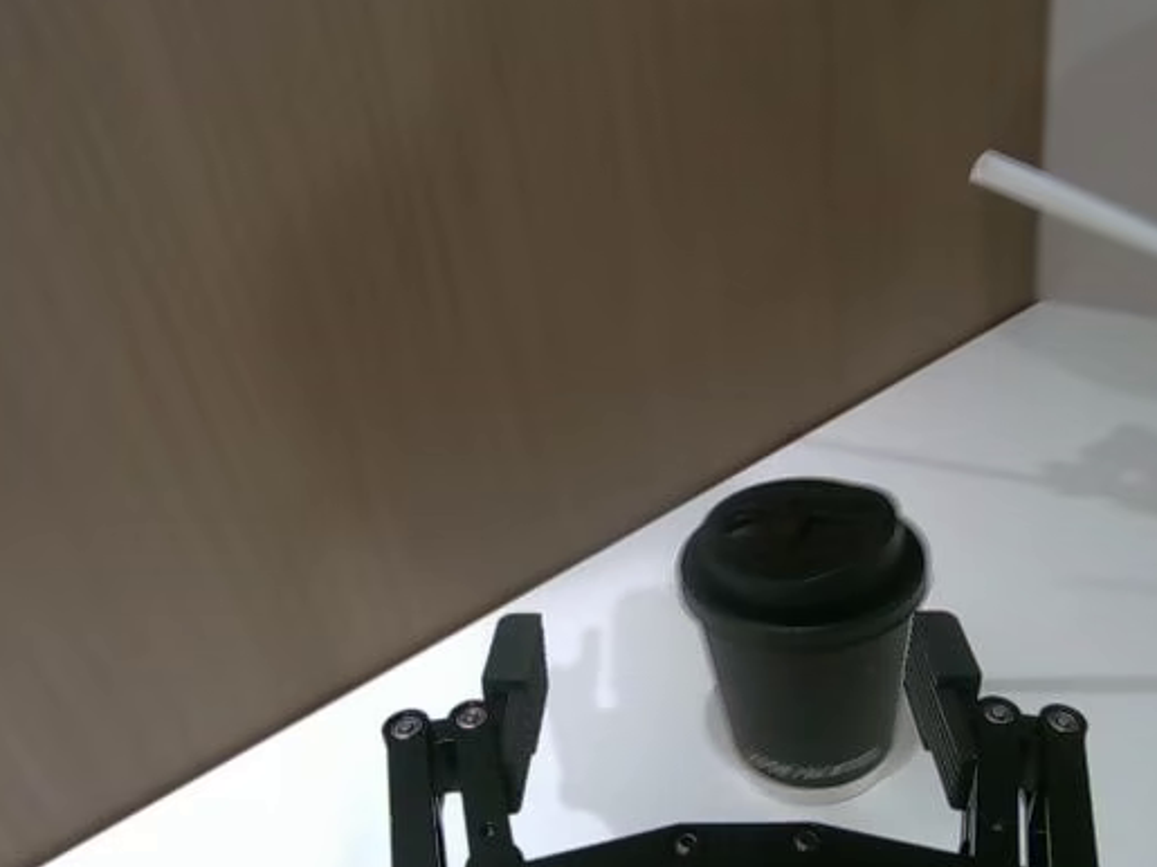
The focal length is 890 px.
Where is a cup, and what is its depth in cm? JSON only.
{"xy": [803, 569], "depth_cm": 28.1}
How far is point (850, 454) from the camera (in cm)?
58.4
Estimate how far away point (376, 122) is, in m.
0.36
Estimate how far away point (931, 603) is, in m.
0.43
